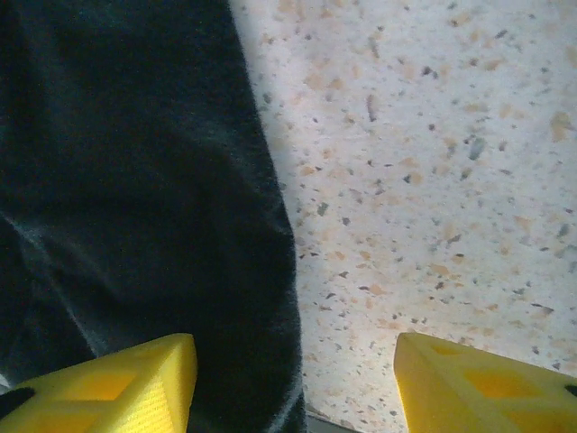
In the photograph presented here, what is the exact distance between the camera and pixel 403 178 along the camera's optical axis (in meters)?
0.091

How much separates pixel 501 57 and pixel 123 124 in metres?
0.101

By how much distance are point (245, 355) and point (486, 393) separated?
6.9 cm

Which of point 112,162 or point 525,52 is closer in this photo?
point 525,52

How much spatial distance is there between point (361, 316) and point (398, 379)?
0.85 inches

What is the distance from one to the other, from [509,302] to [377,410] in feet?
0.189

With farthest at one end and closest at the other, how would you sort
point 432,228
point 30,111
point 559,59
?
point 30,111 > point 432,228 > point 559,59

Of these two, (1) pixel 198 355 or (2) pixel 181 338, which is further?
(1) pixel 198 355

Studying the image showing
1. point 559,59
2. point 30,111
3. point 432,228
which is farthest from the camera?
point 30,111

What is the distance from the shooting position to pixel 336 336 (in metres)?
0.114

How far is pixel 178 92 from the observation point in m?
0.100

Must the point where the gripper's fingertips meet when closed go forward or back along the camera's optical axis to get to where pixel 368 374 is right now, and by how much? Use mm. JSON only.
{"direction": "forward", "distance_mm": 22}

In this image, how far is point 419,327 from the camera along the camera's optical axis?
0.338ft

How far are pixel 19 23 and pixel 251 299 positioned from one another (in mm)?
110

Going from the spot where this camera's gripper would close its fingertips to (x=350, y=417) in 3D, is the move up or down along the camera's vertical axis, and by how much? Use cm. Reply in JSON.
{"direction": "down", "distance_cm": 3.5}

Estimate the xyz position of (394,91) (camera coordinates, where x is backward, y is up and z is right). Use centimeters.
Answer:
(-8.5, 3.1, 2.5)

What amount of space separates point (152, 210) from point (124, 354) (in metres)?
0.047

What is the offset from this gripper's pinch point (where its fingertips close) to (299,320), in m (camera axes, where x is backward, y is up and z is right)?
(-0.021, 0.002, 0.002)

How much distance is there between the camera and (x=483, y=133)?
8.1 centimetres

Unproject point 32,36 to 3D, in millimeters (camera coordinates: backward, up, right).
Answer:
(-107, 56, -79)

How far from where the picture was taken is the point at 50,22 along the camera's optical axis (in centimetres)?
10.4

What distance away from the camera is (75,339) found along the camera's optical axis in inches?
5.41

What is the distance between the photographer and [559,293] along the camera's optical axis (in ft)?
0.288

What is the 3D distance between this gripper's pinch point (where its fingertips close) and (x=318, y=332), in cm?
2.4

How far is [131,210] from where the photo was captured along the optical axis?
11.3cm

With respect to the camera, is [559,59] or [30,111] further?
[30,111]

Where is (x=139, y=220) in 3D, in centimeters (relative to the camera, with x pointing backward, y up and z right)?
(-11.3, 0.0, -4.8)
